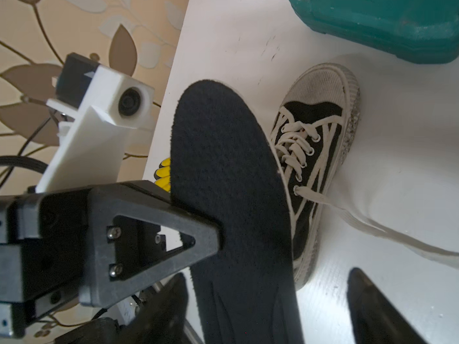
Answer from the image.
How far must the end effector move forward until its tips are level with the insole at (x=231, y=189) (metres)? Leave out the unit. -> 0.049
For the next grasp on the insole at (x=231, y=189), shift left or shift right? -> left
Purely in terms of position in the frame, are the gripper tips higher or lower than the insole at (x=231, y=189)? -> lower
